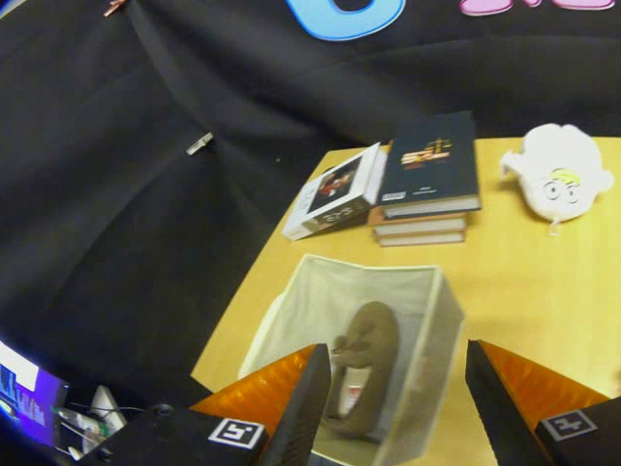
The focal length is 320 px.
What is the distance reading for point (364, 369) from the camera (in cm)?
42.5

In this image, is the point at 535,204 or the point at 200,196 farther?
the point at 200,196

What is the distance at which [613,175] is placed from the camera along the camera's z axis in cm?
39.4

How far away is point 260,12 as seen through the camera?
0.66 m

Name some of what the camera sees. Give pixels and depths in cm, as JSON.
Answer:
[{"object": "wooden worktop", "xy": [595, 277], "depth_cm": 32.6}, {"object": "open storage box", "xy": [388, 317], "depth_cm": 45.4}]

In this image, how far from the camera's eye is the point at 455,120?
22.72 inches

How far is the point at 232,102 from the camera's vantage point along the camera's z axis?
98.2cm

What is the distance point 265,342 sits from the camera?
399 millimetres

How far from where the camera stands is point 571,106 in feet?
1.69

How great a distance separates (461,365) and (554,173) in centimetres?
36.6

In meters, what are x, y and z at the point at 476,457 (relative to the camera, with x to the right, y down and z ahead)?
(0.178, 0.338, 0.273)

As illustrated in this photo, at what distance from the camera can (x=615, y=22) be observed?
277 mm

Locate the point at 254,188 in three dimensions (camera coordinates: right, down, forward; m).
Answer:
(-0.224, -0.192, 1.238)

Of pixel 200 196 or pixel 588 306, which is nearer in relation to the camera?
pixel 588 306

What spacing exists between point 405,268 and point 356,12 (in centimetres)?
67.9

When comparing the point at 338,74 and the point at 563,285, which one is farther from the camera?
the point at 338,74

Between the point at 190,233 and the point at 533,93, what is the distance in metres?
1.14

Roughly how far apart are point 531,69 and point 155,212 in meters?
1.17
